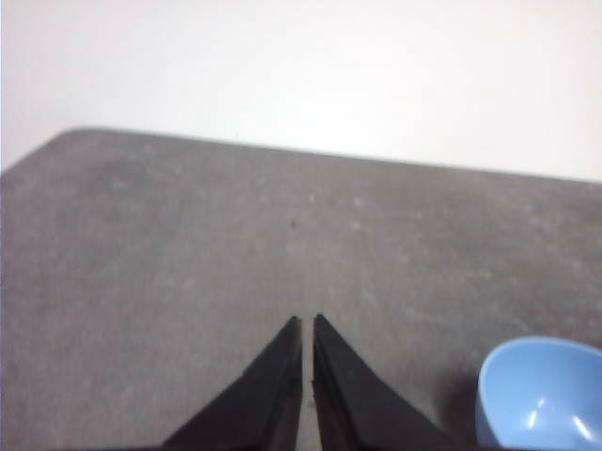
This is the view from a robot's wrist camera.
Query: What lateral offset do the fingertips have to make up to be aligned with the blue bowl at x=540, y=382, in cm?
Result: right by 15 cm
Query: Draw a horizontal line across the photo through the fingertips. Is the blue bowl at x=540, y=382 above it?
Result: no
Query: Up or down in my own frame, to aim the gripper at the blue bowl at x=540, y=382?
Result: down
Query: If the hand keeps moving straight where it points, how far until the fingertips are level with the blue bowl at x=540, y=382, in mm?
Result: 124 mm
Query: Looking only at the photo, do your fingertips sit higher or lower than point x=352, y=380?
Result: higher
